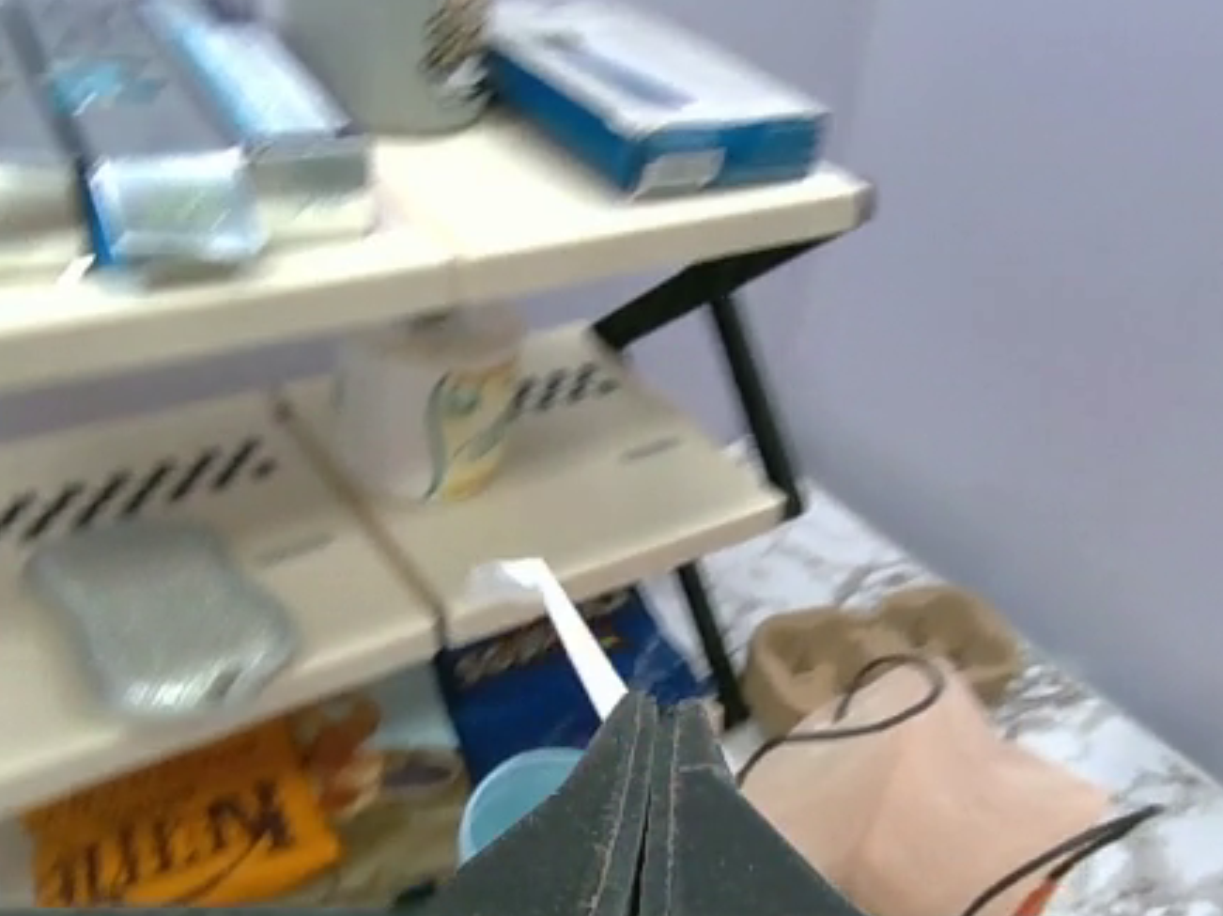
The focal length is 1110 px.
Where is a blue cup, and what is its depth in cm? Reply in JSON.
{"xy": [528, 779], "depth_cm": 61.7}
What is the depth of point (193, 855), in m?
0.621
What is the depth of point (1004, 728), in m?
0.907
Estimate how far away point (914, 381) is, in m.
1.041
